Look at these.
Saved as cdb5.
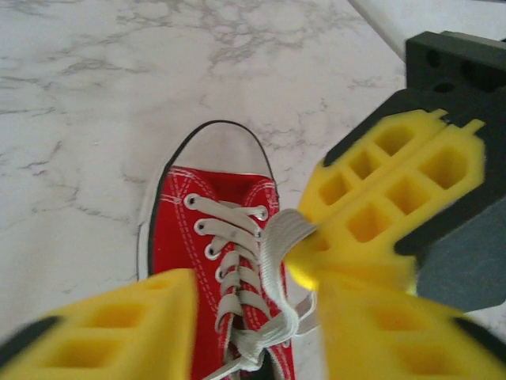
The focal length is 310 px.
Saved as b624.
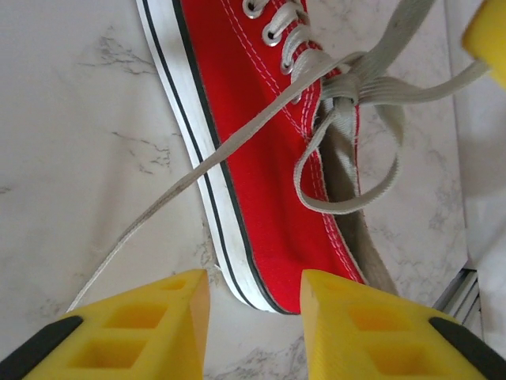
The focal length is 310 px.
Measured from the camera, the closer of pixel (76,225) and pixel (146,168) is pixel (76,225).
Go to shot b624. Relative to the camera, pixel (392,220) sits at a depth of 12.5 inches.
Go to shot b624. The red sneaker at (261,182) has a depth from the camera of 5.3 inches.
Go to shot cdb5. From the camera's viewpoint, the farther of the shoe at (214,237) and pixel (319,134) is pixel (319,134).
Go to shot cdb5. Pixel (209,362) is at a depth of 5.1 inches.
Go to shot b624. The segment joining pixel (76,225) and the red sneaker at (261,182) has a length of 2.9 inches.
